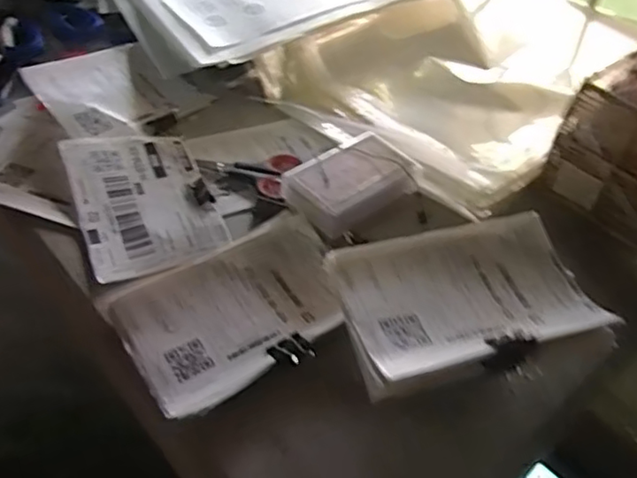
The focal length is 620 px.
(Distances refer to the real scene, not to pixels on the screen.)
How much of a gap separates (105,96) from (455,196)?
325mm

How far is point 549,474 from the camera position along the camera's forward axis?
561 millimetres

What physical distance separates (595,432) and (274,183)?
455 millimetres

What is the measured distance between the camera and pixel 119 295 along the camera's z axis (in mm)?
424

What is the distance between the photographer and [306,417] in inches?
14.89

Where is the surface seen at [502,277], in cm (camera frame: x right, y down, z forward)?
(12.0, 2.5, 40.6)

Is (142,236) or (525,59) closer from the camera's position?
(142,236)

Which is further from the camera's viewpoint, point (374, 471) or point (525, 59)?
point (525, 59)

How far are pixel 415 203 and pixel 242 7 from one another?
294 mm

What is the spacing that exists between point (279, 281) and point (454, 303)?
4.98 inches

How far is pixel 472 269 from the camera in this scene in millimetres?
406

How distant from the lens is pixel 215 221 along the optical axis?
1.600 ft

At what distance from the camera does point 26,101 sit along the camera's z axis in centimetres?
56.9

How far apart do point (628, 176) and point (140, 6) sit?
0.496 metres

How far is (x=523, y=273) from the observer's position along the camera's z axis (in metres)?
0.411

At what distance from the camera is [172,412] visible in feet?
1.214

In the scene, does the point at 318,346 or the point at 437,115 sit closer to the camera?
the point at 318,346

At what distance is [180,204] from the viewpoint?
50.0 centimetres

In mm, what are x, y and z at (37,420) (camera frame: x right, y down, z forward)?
(-258, 166, 573)

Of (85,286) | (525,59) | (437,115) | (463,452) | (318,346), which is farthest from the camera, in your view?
(525,59)

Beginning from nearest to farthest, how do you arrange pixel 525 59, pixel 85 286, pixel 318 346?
pixel 318 346 → pixel 85 286 → pixel 525 59

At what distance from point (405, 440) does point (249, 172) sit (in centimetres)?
26.7

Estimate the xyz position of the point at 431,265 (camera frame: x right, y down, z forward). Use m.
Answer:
(0.073, 0.017, 0.405)
